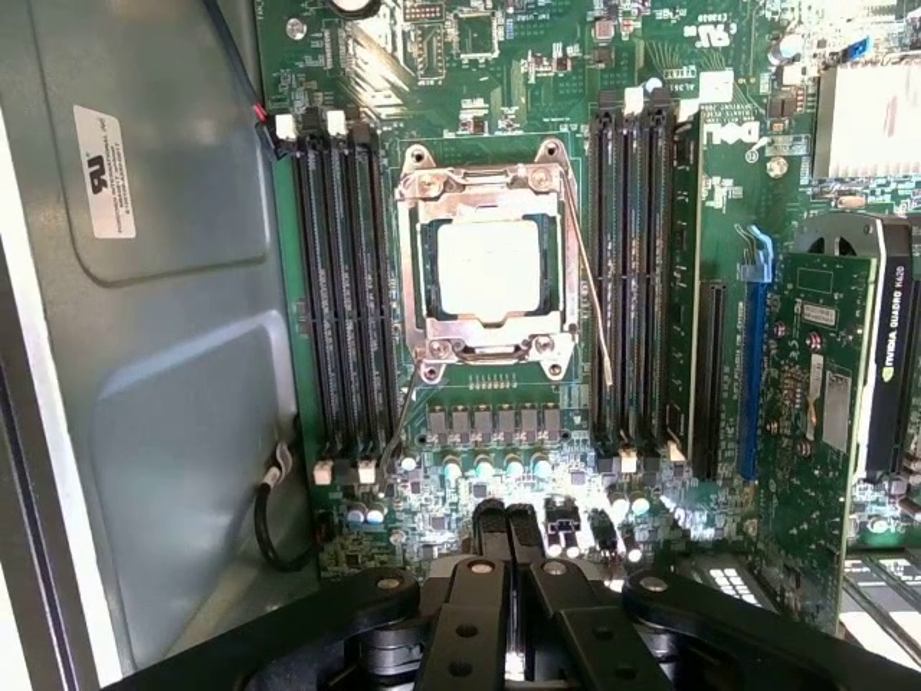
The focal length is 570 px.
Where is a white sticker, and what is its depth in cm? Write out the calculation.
Location: (111, 173)
Opposite edges: (95, 111), (115, 238)
Apparent span = √((115 − 95)² + (238 − 111)²) = 129 px
True span ≈ 3.0 cm
Depth = focal length × true span ÷ apparent span = 570 × 3.0 ÷ 129 = 13.3 cm
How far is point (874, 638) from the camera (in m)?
0.218
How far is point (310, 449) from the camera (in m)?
0.267
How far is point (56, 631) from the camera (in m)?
0.115
